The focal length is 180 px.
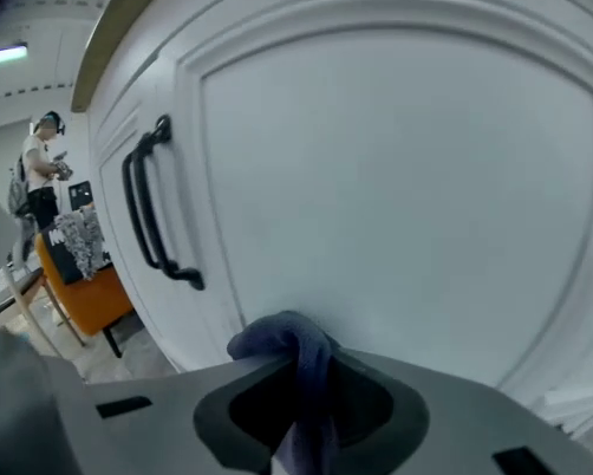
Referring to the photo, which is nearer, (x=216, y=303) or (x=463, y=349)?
(x=463, y=349)

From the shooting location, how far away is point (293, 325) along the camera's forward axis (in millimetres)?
100

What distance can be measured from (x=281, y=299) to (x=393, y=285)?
0.056m

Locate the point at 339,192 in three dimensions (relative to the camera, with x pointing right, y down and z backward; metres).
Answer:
(0.015, -0.016, -0.062)

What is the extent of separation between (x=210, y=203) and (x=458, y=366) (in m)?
0.157

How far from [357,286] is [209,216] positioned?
0.275 ft

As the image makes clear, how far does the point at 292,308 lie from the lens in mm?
93

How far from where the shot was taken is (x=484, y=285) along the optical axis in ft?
0.146

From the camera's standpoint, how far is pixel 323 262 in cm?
7.4

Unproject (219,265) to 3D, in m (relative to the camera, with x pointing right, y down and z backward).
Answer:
(-0.048, 0.016, -0.106)

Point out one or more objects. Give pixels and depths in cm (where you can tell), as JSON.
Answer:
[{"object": "white door panel", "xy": [411, 192], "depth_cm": 5.1}, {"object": "cloth", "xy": [314, 359], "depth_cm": 8.4}, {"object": "handles", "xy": [150, 213]}]

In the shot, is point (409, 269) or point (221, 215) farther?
point (221, 215)

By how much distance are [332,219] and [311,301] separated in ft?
0.138

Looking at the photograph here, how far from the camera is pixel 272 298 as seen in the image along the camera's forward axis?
9.4cm

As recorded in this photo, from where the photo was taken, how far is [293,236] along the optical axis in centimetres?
7.6

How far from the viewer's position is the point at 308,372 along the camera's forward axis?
0.081 metres

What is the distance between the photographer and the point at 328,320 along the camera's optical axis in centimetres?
8.1

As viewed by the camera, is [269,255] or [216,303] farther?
[216,303]
